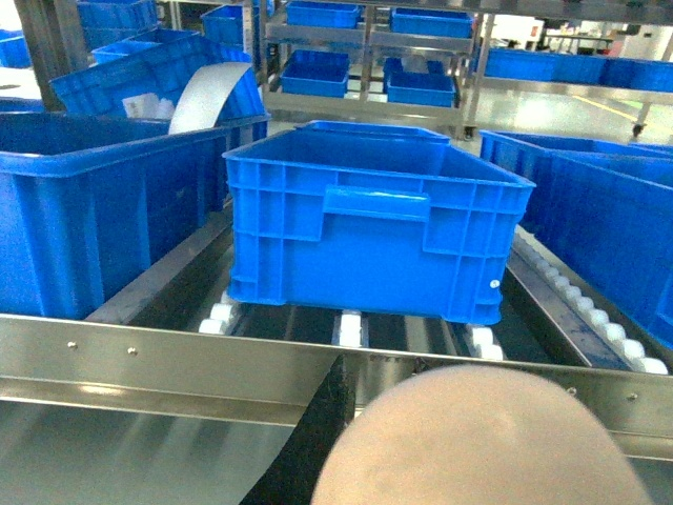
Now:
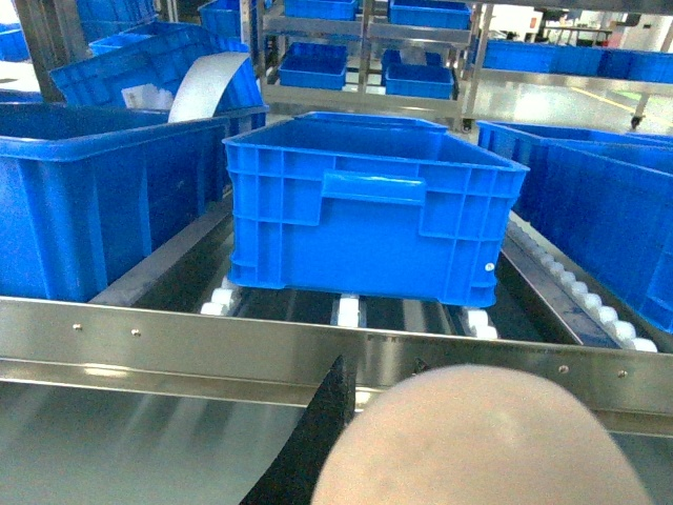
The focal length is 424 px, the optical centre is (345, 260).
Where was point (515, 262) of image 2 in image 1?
[521, 278]
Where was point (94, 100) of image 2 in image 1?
[94, 109]
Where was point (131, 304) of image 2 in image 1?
[128, 322]
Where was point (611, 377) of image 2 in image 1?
[621, 399]
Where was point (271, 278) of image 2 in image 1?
[272, 294]
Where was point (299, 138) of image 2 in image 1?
[300, 148]
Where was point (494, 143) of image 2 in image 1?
[497, 153]
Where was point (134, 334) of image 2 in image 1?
[130, 352]
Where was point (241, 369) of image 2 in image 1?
[240, 389]
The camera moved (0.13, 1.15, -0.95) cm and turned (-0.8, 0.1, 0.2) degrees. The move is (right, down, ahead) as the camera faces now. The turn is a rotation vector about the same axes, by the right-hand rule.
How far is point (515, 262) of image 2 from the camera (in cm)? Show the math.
Match in image 1: (521, 278)
Lens distortion: small
With the camera's turn undone = (521, 278) rotated by (0.8, -0.1, -0.2) degrees = (520, 271)
Shift in y = 271 - 262 = 9 px, too small to triangulate
Estimated depth ~ 57.1 cm
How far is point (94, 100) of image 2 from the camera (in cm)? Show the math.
Match in image 1: (94, 109)
Lens distortion: small
With the camera's turn undone = (94, 109) rotated by (0.8, -0.1, -0.2) degrees = (91, 103)
Shift in x = 91 - 94 = -3 px, too small to triangulate
Estimated depth ~ 84.0 cm
